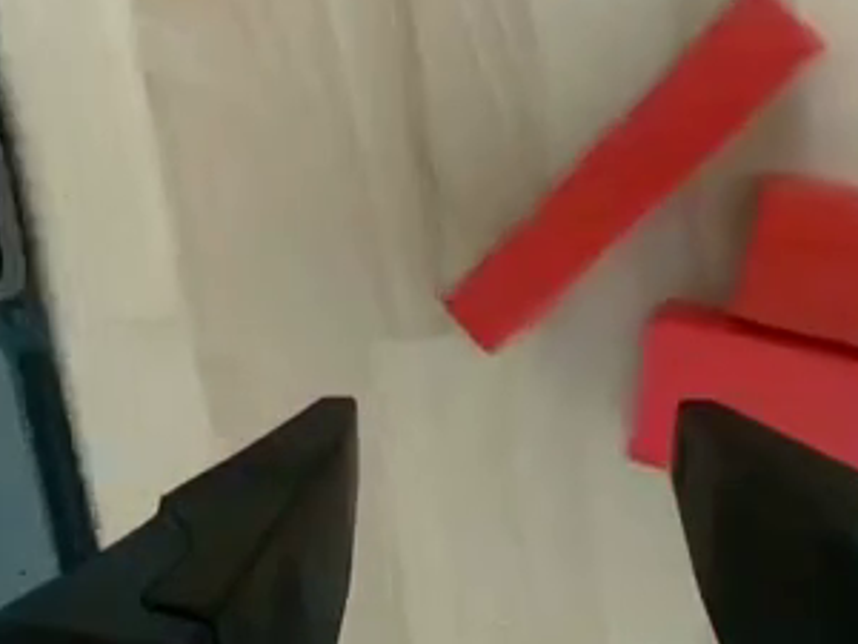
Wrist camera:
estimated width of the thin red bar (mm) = 14
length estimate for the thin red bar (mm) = 76
